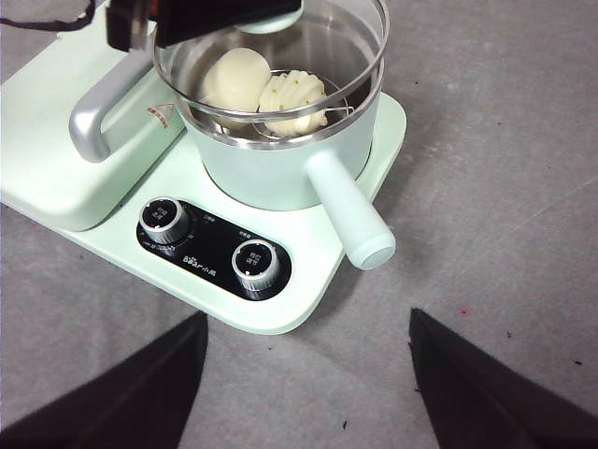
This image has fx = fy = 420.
Counting only the direction the gripper points, the ridged bun located at <297, 94> is ahead of the jaw tips by 234 millimetres.
The straight-line distance between the gripper tips and the smooth bun located at <234, 79> is 254 millimetres.
Measured sideways from the fingers, the position of the ridged bun located at <297, 94> is 7 millimetres left.
In gripper coordinates, the vertical delta from the gripper's pointing axis to the ridged bun located at <297, 94> is 47 millimetres up.
